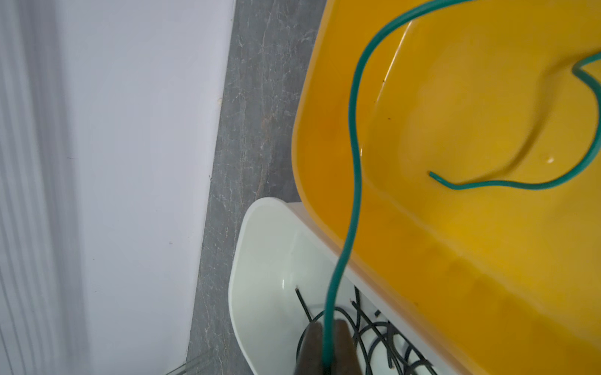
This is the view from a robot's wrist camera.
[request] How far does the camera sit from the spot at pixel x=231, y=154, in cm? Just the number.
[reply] 37.0
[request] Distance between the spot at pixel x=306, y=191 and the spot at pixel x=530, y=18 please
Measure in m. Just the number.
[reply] 0.149
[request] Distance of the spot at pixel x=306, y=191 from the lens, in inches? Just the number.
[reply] 6.7
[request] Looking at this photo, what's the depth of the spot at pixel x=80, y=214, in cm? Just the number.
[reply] 38.0
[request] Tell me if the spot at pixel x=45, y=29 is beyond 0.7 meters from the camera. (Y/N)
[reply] N
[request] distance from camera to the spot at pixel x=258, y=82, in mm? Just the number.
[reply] 308
